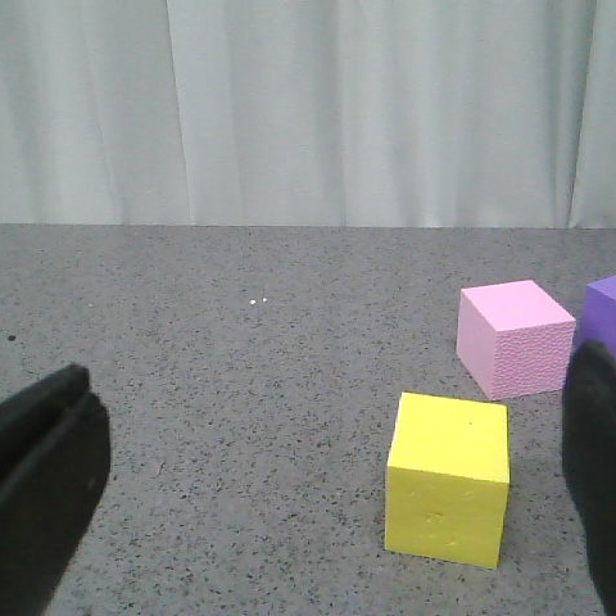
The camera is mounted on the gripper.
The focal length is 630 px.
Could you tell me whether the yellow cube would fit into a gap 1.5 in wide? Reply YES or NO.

NO

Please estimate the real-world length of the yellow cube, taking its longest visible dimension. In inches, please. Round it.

roughly 3 in

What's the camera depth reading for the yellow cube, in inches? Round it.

roughly 12 in

